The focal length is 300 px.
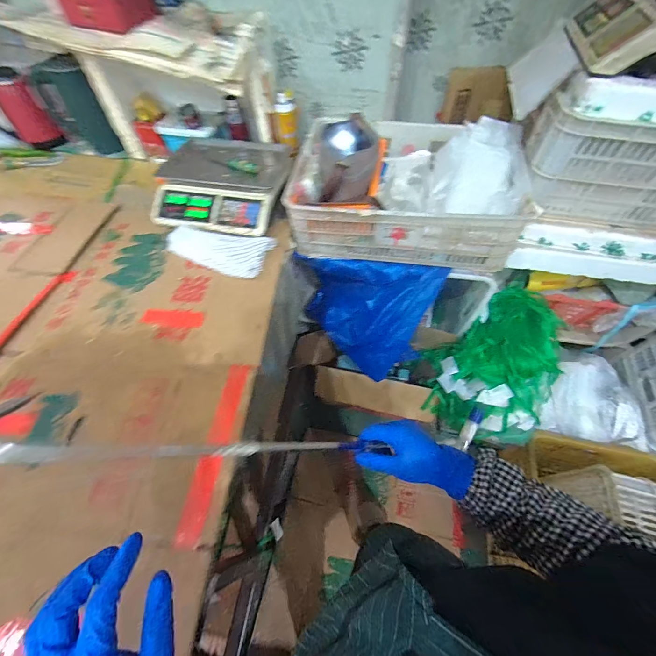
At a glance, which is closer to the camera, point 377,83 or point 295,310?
point 377,83

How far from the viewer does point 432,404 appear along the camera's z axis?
3.418 ft

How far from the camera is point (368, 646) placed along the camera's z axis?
0.687ft

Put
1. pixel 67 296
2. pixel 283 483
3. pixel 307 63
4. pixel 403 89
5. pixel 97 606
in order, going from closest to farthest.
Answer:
1. pixel 97 606
2. pixel 67 296
3. pixel 307 63
4. pixel 403 89
5. pixel 283 483

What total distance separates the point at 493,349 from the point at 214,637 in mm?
1148

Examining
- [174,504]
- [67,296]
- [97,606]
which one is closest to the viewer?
[97,606]

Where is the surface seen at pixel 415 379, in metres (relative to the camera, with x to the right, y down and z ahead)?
(0.345, 0.203, 1.190)

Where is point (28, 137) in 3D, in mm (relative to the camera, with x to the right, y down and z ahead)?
(-1072, -683, 1074)

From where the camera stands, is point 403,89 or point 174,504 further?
point 403,89

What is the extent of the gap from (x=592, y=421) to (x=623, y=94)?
96.7 centimetres

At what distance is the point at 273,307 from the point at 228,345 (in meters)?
0.130

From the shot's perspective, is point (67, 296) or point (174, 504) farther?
point (67, 296)

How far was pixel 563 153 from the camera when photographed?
0.669 meters

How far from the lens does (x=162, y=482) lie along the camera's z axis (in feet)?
1.632

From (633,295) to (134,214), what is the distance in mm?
1570

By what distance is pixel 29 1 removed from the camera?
35.48 inches

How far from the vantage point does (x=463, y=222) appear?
0.690m

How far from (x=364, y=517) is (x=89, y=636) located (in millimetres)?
1143

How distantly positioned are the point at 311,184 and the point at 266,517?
3.412 ft

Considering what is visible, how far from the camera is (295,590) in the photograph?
1.047m

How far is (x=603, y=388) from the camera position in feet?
3.500

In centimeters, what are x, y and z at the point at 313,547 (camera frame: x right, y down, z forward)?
(-5.3, 81.9, 112.1)

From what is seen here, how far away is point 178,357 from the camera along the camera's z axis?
625mm
